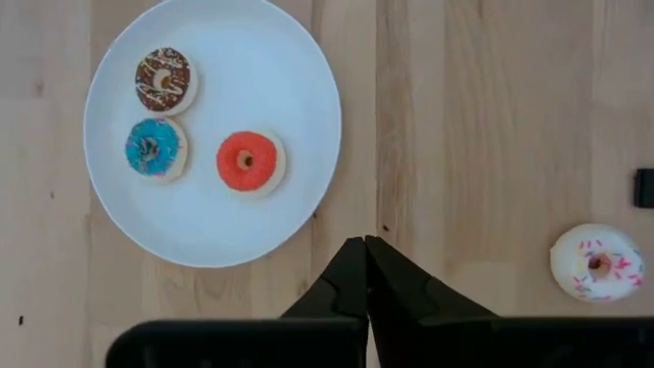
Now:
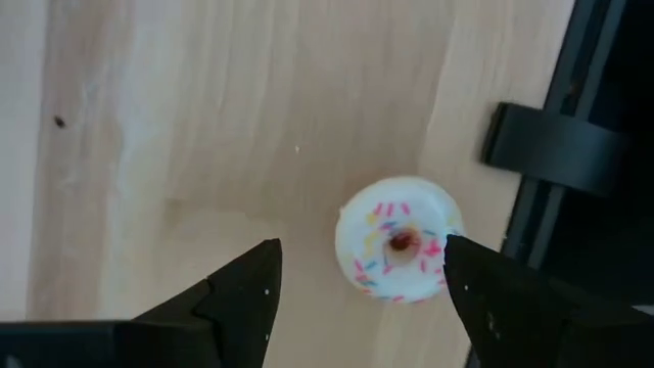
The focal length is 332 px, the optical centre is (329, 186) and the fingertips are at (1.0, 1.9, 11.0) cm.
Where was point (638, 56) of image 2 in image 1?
out of view
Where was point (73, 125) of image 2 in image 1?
[392, 229]
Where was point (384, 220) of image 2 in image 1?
[586, 250]
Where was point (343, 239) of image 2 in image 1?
[559, 266]
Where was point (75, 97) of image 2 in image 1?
[392, 214]
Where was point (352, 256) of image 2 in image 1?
[570, 274]
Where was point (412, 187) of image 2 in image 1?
[599, 229]
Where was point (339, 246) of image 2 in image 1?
[558, 270]
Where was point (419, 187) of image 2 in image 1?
[602, 228]
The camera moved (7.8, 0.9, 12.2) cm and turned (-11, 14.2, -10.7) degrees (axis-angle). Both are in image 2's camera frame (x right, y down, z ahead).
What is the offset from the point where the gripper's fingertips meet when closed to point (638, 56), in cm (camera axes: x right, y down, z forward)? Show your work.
Match in image 1: out of view, so can't triangulate
Depth ≈ 13.6 cm
Right of the camera ≈ 12.8 cm
Down from the camera ≈ -5.4 cm
Offset = (right, down, depth) − fingertips = (12.8, -5.4, 13.6) − (1.0, 1.9, 11.0) = (11.8, -7.3, 2.6) cm
Between the fingers? no
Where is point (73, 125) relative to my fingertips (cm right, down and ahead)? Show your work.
Match in image 1: (392, 229)
Lens distortion: small
Corrected for the turn = (392, 229) rotated by (11, -14.2, 10.7) degrees = (306, 168)
Parallax in x = 306 − 73 = 233 px
Pixels from centre = 306 − 329 = -23 px
Depth = (focal length × move right − pixels from centre × move ahead) / parallax = (332 × 7.8 − (-23) × 12.2) / 233 = (2589.6 − (-280.6)) / 233 = 2870.2 / 233 = 12.3 cm
Right of the camera = (x − centre x) × depth / focal length = (73 − 329) × 12.3 / 332 = -9.5 cm
Down from the camera = (y − centre y) × depth / focal length = (125 − 186) × 12.3 / 332 = -2.3 cm
Offset = (right, down, depth) − fingertips = (-9.5, -2.3, 12.3) − (1.0, 1.9, 11.0) = (-10.5, -4.2, 1.3) cm
Between the fingers? no
